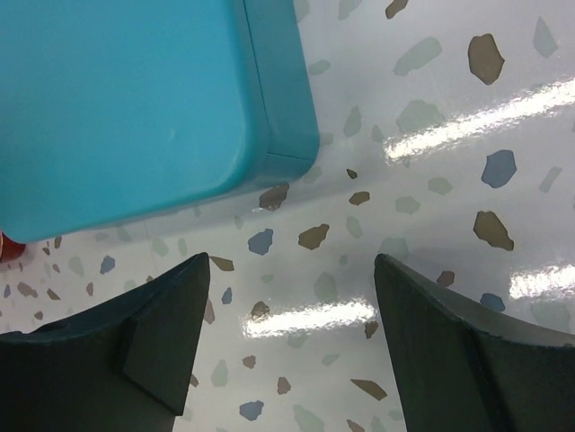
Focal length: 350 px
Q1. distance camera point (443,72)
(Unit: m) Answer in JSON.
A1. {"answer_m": 0.151}

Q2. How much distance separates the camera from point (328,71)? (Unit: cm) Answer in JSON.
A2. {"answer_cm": 17.4}

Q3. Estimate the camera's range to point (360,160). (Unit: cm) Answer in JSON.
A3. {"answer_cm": 17.0}

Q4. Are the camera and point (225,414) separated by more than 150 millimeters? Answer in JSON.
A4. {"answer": true}

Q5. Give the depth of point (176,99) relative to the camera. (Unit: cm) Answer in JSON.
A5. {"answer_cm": 13.2}

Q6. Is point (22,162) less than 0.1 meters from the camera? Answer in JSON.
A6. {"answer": false}

